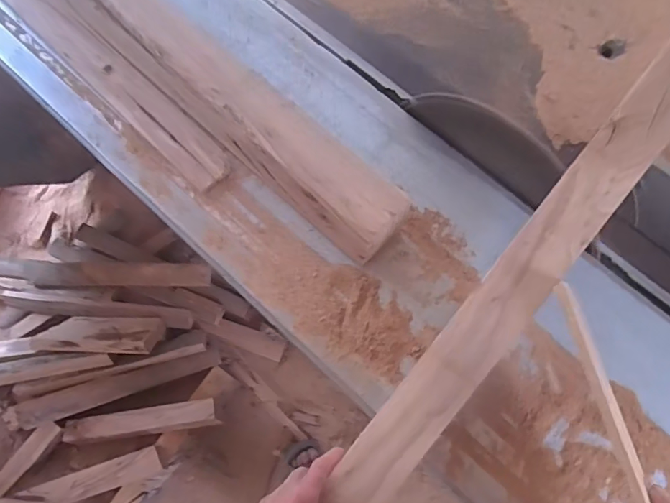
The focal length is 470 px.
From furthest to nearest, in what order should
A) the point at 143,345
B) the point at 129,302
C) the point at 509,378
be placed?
1. the point at 129,302
2. the point at 143,345
3. the point at 509,378

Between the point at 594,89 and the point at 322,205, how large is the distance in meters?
0.406

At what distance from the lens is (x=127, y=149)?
2.002ft

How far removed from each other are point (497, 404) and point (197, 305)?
0.998 metres

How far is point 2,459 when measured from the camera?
1323mm

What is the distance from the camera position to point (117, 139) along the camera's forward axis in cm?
61.6

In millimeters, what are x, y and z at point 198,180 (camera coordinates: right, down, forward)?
(-166, -82, 594)

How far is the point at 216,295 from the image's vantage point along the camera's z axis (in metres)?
1.315

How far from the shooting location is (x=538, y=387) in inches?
19.47

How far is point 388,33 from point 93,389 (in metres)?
1.188

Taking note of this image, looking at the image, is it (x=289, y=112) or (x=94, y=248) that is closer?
(x=289, y=112)

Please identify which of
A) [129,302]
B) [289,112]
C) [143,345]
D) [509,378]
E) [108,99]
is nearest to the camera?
[509,378]

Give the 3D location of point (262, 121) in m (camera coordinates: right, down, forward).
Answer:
(-0.079, -0.136, 0.542)

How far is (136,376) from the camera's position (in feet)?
4.182

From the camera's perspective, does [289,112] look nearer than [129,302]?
Yes

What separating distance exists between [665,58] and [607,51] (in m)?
0.231

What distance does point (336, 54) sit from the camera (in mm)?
672

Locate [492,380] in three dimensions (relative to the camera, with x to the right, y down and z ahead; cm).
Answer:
(16.9, 14.1, 49.5)

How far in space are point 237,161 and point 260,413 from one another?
3.019ft

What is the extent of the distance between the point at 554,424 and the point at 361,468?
219mm

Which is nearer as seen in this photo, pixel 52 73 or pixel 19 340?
pixel 52 73

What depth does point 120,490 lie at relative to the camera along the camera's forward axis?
1179 millimetres

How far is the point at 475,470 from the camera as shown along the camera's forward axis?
46.6 centimetres
